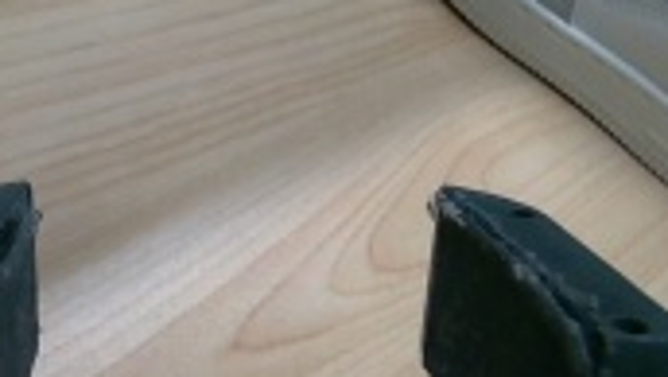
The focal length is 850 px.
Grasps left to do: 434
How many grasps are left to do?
There are 434 grasps left to do.
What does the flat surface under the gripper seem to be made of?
It seems to be made of light wood or a wood-look laminate.
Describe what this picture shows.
Two dark gripper jaws are held open over a pale surface with a wood grain pattern, with part of a light grey object in the top right corner.
How far does the spot @ 666,9 lie from the point of view of this shot in cm?
26.3
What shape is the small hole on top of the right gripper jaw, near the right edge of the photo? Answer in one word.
Round
